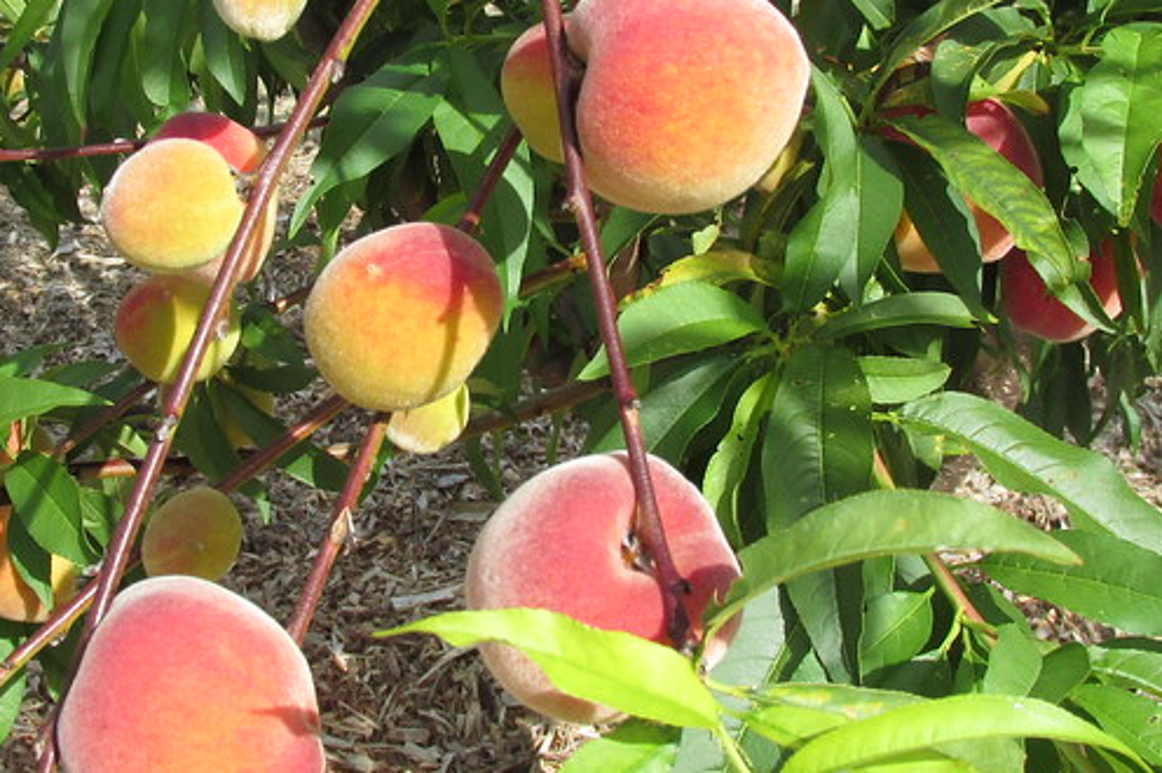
- Work out how far the green leaf at pixel [940, 736] is from the camera's viewpoint. I need it in metres. Roughly is fine.
- 0.39 m.
